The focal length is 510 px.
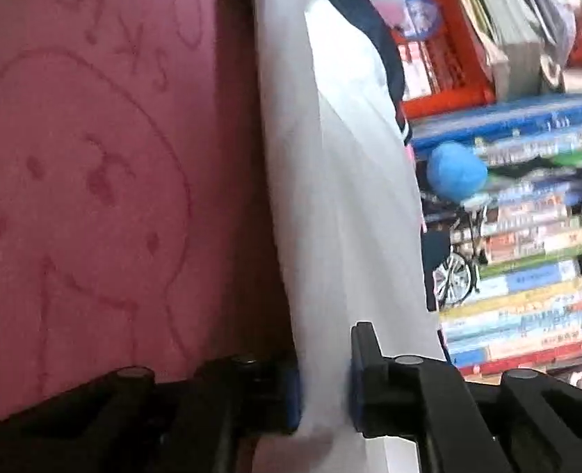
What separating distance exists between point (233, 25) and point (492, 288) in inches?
21.96

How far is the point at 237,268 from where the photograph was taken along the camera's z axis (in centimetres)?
16.3

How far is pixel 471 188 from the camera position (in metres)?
0.621

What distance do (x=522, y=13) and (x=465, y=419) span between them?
0.708 metres

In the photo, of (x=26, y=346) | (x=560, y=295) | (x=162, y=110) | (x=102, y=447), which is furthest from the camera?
(x=560, y=295)

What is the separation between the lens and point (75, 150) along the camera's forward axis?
0.113m

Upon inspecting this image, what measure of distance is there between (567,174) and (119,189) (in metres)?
0.645

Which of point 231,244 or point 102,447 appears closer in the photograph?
point 102,447

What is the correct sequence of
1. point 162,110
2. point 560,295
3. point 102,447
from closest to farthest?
point 102,447 → point 162,110 → point 560,295

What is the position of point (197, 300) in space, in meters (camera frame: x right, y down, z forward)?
(-0.026, 0.018, 0.142)

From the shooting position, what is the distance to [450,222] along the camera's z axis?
2.160 feet

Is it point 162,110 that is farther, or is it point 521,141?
point 521,141

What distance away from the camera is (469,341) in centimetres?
62.4

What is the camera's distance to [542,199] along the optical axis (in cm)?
63.1

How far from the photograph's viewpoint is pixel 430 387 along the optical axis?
8.5 cm

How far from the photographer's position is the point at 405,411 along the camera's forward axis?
0.090m

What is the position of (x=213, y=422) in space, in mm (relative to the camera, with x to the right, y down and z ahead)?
(-12, 28, 75)

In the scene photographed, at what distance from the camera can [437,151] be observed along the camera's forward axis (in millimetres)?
631

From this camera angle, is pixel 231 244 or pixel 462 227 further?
pixel 462 227

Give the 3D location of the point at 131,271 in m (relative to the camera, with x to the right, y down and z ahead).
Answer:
(-0.038, 0.009, 0.122)

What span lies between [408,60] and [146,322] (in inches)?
26.83

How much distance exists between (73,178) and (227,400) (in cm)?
6.3

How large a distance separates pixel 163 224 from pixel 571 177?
63.2 cm
